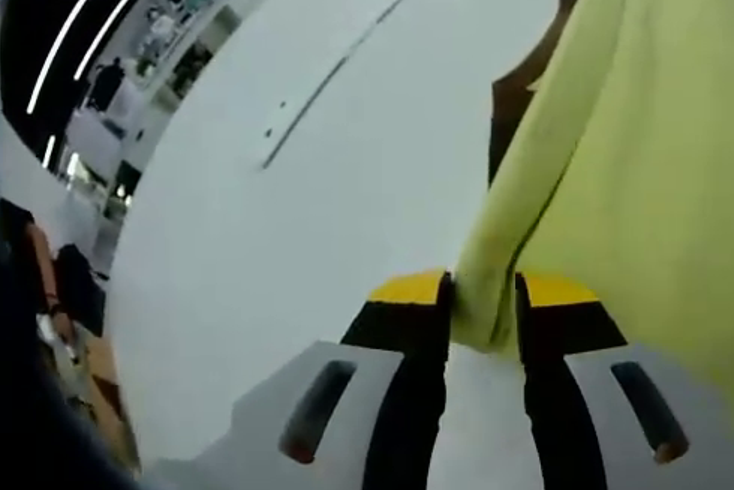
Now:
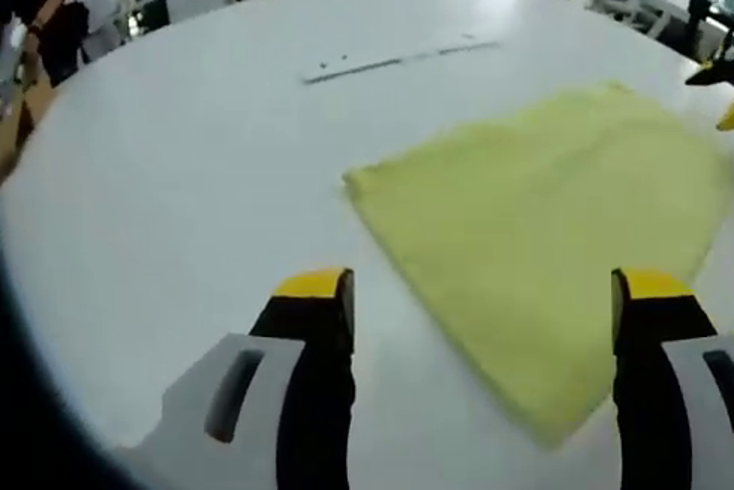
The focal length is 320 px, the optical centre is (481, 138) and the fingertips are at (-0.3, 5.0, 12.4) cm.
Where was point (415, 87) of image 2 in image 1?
[376, 75]
